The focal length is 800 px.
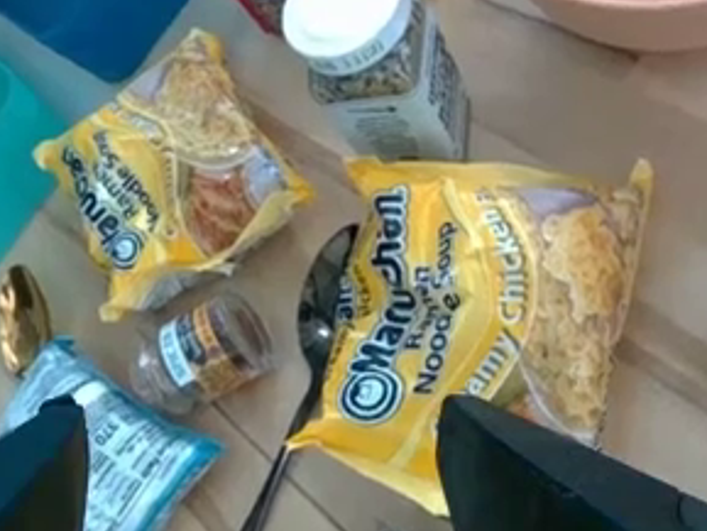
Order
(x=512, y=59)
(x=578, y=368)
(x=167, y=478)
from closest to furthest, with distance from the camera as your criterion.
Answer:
(x=578, y=368) → (x=167, y=478) → (x=512, y=59)

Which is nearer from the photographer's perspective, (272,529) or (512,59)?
(272,529)

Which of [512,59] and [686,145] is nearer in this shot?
[686,145]

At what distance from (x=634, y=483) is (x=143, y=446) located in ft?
0.95

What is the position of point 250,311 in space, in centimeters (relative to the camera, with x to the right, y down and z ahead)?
(-4.8, 2.1, 36.3)

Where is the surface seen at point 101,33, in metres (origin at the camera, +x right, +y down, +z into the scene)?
(-0.140, -0.130, 0.433)

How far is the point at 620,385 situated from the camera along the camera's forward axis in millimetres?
319

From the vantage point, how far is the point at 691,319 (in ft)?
1.04

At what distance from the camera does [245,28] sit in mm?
445

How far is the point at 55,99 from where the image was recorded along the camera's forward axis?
48.5 centimetres

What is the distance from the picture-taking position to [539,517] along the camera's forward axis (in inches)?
3.34

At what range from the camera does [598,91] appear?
0.36 m

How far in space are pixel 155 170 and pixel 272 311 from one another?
3.47 inches

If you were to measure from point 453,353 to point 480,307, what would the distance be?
18 mm

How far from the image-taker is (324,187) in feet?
1.29

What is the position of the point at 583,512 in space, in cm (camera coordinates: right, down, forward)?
(2.1, 2.3, 7.8)

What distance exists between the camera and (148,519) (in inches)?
13.16

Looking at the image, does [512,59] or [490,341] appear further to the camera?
[512,59]

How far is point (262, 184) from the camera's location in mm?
357

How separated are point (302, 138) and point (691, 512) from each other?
1.134 ft

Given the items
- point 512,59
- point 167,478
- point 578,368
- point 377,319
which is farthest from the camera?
point 512,59

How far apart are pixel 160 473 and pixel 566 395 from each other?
16.9 cm

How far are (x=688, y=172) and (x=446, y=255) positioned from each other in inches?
4.28
